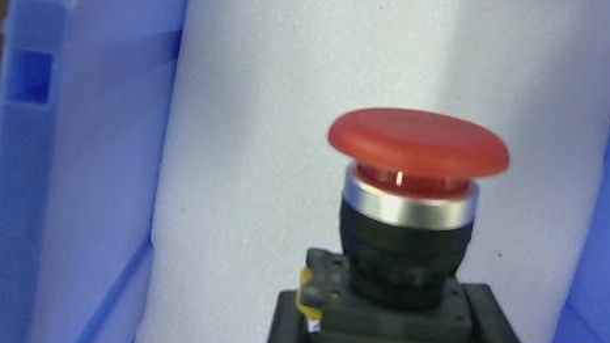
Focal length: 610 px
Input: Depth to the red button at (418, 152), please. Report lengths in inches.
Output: 5.2 inches
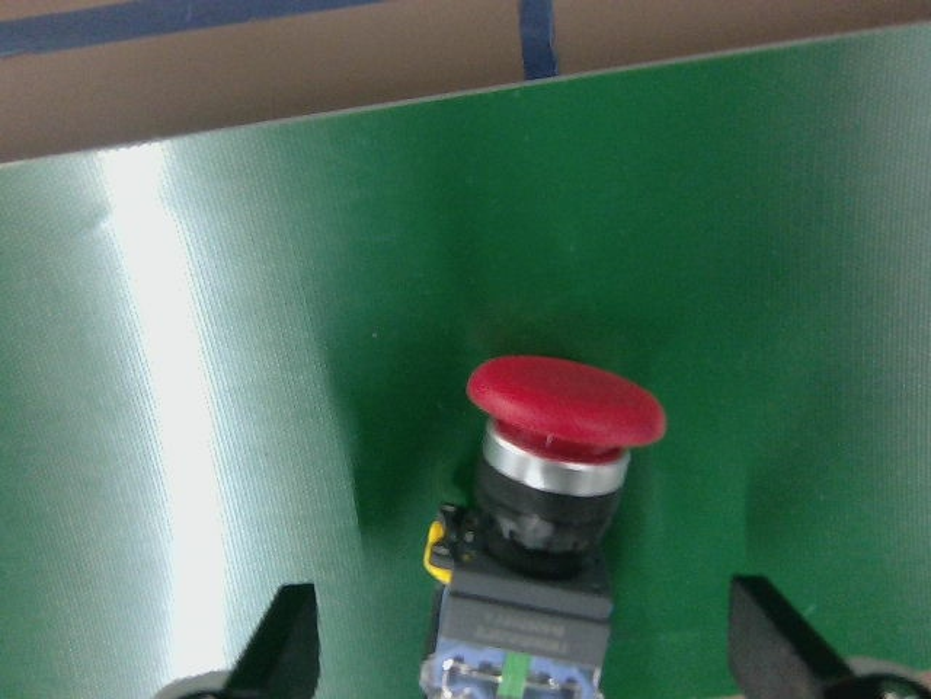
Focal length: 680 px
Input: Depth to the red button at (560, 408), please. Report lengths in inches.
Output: 5.1 inches
